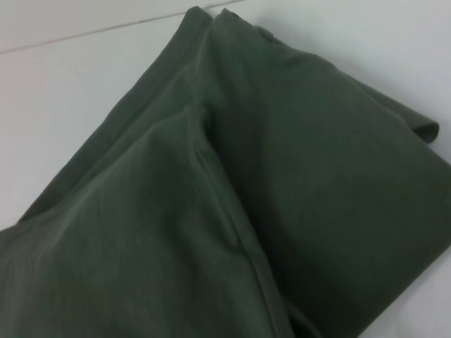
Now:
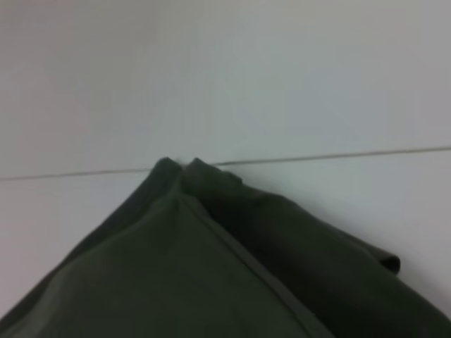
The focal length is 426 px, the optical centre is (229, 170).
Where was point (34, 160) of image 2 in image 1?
[65, 21]
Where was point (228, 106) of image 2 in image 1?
out of view
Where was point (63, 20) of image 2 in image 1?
out of view
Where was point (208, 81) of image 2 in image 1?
out of view
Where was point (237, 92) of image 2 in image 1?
out of view
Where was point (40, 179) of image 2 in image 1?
[76, 39]
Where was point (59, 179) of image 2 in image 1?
[95, 38]
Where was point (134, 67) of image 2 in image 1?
out of view
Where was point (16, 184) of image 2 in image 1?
[53, 48]
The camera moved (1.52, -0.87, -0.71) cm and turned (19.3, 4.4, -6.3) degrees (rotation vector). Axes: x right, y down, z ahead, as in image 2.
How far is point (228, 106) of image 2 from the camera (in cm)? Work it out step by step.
Same point in image 1: out of view, so can't triangulate
Depth ≈ 38.3 cm
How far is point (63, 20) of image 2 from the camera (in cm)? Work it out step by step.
Same point in image 1: out of view, so can't triangulate
Depth ≈ 58.8 cm
